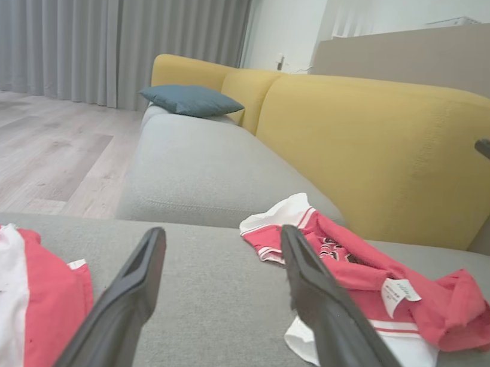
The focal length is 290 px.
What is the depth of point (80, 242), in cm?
36.8
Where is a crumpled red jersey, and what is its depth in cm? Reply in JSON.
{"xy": [436, 317], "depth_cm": 27.7}
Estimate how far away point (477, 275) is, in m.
0.48
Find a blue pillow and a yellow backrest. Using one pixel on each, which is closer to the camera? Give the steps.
Blue pillow: at (191, 99), depth ~ 163.3 cm
Yellow backrest: at (376, 143), depth ~ 72.7 cm
Comparison: 72.7 < 163.3
Closer: yellow backrest
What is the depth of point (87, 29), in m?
3.06
